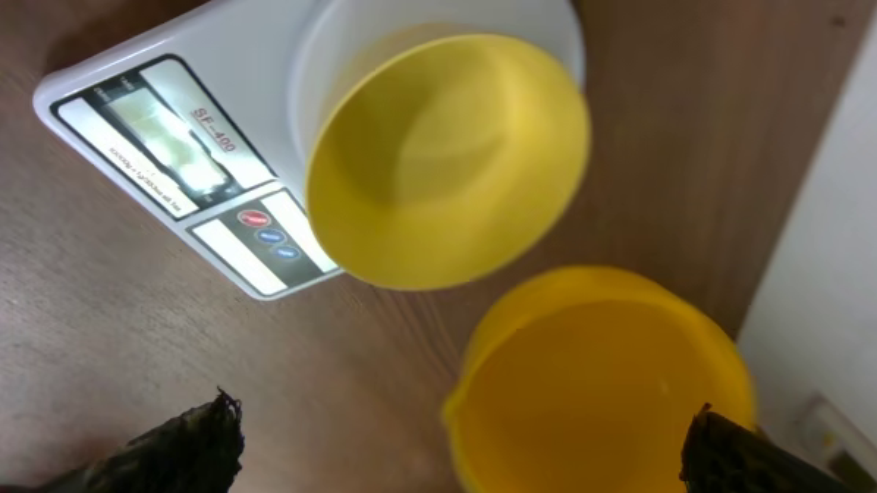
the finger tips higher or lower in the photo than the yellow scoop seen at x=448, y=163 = lower
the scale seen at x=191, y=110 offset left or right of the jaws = left 4 inches
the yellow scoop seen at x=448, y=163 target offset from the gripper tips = left 0 inches, up 0 inches, forward 7 inches
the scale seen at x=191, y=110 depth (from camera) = 8 inches
